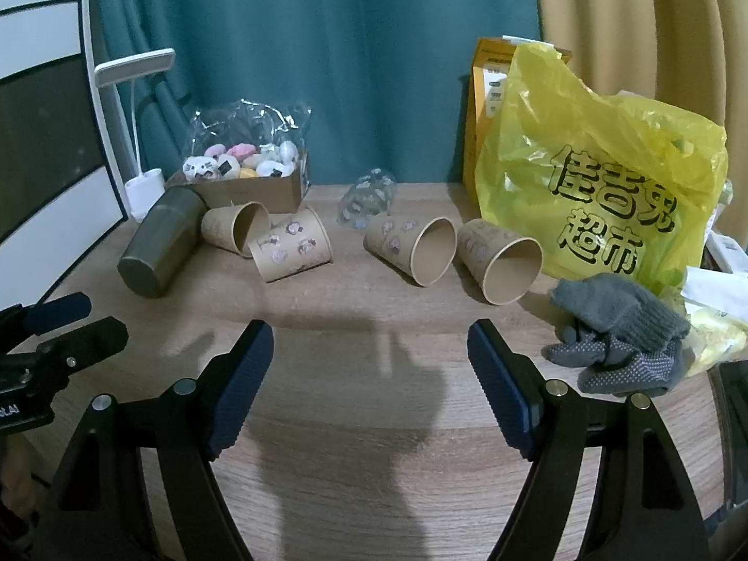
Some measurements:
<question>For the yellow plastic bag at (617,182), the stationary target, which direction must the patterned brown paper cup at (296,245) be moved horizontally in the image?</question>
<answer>right</answer>
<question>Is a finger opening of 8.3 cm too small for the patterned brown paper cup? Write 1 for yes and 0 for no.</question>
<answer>0</answer>
